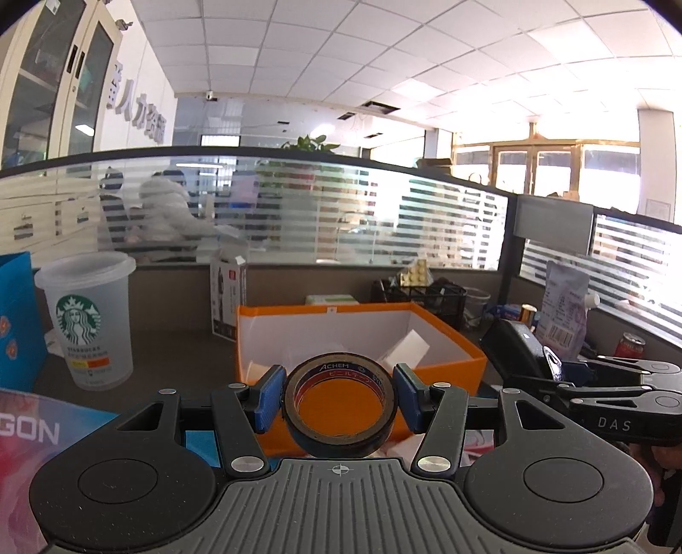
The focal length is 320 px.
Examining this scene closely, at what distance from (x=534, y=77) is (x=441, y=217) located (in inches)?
123.47

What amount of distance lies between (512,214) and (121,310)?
2.898 ft

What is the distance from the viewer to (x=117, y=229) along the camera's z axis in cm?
47.0

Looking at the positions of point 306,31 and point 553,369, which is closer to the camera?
point 553,369

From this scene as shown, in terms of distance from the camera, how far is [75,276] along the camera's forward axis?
28.6 centimetres

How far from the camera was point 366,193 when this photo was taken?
609 mm

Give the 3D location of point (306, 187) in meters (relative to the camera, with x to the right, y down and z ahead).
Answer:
(-0.066, -0.198, 0.567)

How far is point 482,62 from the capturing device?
2.30 metres

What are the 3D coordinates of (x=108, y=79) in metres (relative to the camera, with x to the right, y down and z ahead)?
(-1.050, -0.966, 0.882)

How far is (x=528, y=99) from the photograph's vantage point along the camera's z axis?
284.7 centimetres

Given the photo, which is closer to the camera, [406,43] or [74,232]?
[74,232]

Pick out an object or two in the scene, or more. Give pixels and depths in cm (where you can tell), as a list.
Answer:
- white carton (405, 352): 38.1 cm
- blue bag (17, 320)
- open orange box (452, 371): 33.2 cm

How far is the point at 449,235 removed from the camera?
702 mm

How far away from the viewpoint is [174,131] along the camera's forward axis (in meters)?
3.94

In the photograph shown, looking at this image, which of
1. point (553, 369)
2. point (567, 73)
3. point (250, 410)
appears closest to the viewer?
point (250, 410)

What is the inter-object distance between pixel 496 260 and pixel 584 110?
3.75m

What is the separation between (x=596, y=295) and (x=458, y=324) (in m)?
0.33

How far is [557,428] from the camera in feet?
0.21
